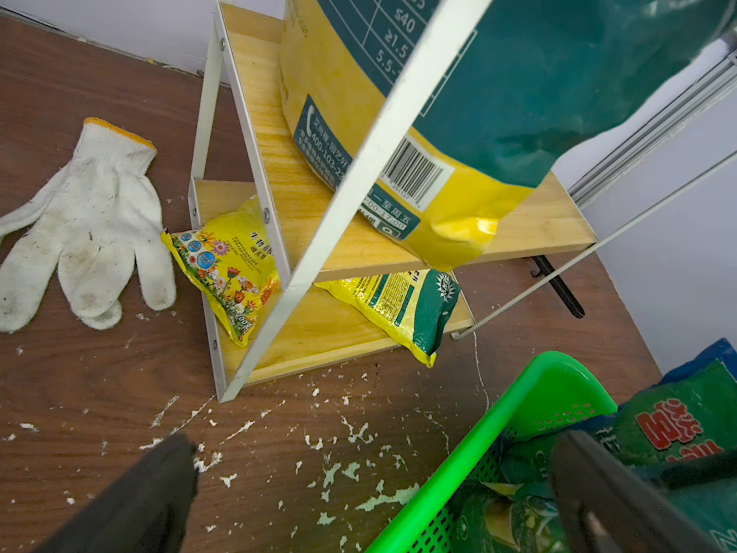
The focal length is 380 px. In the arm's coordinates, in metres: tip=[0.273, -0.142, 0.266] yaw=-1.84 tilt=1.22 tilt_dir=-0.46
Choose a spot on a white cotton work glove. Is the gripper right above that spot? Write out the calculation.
White cotton work glove: at (93, 210)
Where the gripper would land: (200, 536)
Offset right in the image ≈ -0.153 m
Offset up in the image ≈ 0.212 m
Image right, in the arm's axes = (cos(yaw), sin(yaw)) = (cos(-1.84), sin(-1.84)) = (-0.266, -0.964)
Image up, in the arm's axes = (-sin(yaw), cos(yaw)) = (0.964, -0.266)
Move = offset right × image right + offset up × image up = -0.153 × (-0.266, -0.964) + 0.212 × (0.964, -0.266) = (0.245, 0.091) m
New position = tip + move = (0.273, -0.142) + (0.245, 0.091) = (0.518, -0.051) m
Length of the move = √(0.245² + 0.091²) = 0.261 m
Lined up (within 0.02 m)? 0.261 ≥ 0.02, so no
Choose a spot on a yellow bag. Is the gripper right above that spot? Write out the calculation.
Yellow bag: at (224, 254)
Where the gripper would land: (200, 536)
Offset right in the image ≈ -0.040 m (measured parallel to the ground, though from here the point appears right of the landing spot)
Offset up in the image ≈ 0.176 m
Image right, in the arm's axes = (cos(yaw), sin(yaw)) = (cos(-1.84), sin(-1.84)) = (-0.266, -0.964)
Image up, in the arm's axes = (-sin(yaw), cos(yaw)) = (0.964, -0.266)
Move = offset right × image right + offset up × image up = -0.040 × (-0.266, -0.964) + 0.176 × (0.964, -0.266) = (0.180, -0.008) m
New position = tip + move = (0.273, -0.142) + (0.180, -0.008) = (0.453, -0.150) m
Length of the move = √(0.180² + (-0.008)²) = 0.180 m
Lined up (within 0.02 m)? 0.180 ≥ 0.02, so no
